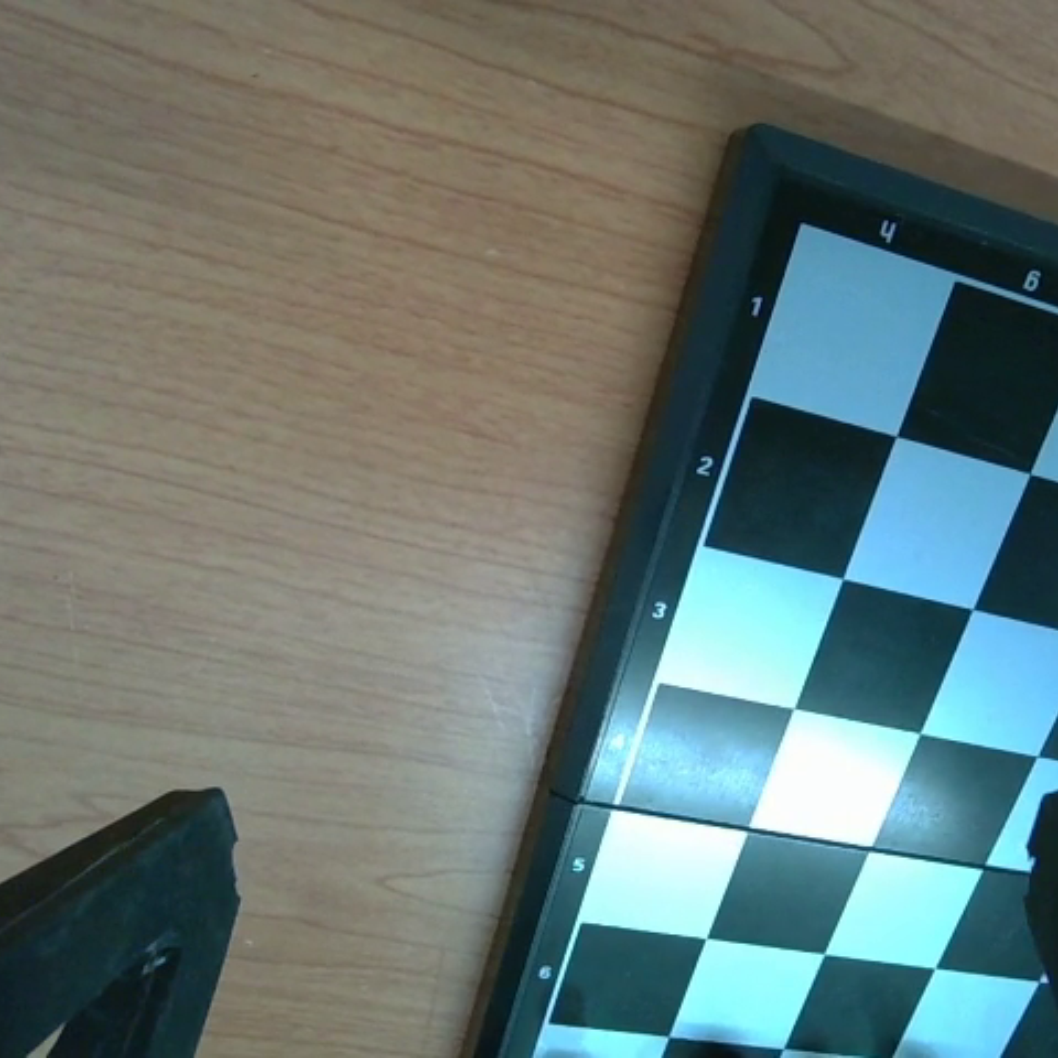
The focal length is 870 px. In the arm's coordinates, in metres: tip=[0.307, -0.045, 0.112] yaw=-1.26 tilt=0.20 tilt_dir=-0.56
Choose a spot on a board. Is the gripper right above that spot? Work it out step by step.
Board: pixel (979, 541)
Spot straight below the gripper: (564, 554)
Gap right in the image: about 0.087 m
Gap up in the image: about 0.005 m
Image right, in the arm's axes = (cos(yaw), sin(yaw)) = (cos(-1.26), sin(-1.26)) = (0.306, -0.952)
Image up, in the arm's axes = (-sin(yaw), cos(yaw)) = (0.952, 0.306)
Move = gap right * image right + gap up * image up = 0.087 * (0.306, -0.952) + 0.005 * (0.952, 0.306) = (0.031, -0.081) m
Goal = tip + move = (0.307, -0.045) + (0.031, -0.081) = (0.338, -0.126) m
Length of the move = sqrt(0.031^2 + (-0.081)^2) = 0.087 m
Lined up (within 0.02 m)? 0.087 >= 0.02, so no
